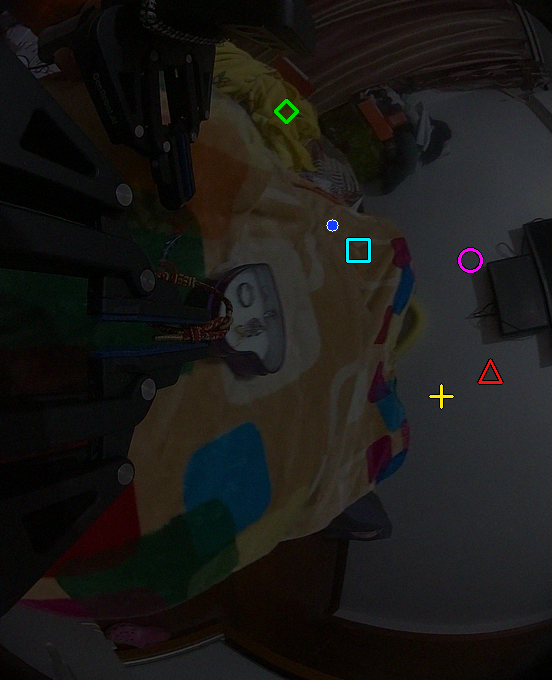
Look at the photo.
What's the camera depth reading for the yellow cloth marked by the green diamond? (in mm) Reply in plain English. Looks like 513 millimeters.
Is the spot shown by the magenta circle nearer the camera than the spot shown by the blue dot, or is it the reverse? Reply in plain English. The spot shown by the blue dot, I think.
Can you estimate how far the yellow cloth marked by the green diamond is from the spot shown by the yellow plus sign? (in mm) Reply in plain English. Around 1380 millimeters.
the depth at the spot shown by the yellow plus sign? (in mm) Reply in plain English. 1204 millimeters from the camera.
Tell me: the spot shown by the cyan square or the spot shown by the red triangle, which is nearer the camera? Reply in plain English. Closer: the spot shown by the cyan square
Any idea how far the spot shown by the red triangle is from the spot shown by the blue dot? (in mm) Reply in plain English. Straight line: 1131 millimeters.
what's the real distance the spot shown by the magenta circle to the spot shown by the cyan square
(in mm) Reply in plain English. Best guess: 1051 millimeters.
